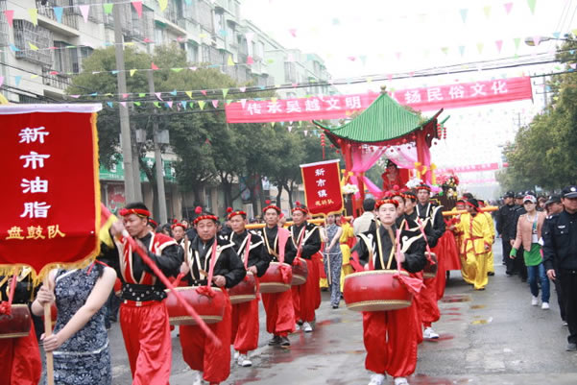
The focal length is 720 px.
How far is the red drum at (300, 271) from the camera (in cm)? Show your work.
Opposite edges: (299, 257), (299, 285)
Actual size ~ 39.2 cm
Size in pixels = 285 - 257 = 28 px
Depth = focal length * actual size / size in pixels = 720 * 39.2 / 28 = 1008.0 cm
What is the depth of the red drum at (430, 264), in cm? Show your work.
Opposite edges: (431, 252), (427, 278)
Actual size ~ 33.9 cm
Size in pixels = sqrt((431 - 427)**2 + (278 - 252)**2) = 26 px
Depth = focal length * actual size / size in pixels = 720 * 33.9 / 26 = 938.8 cm
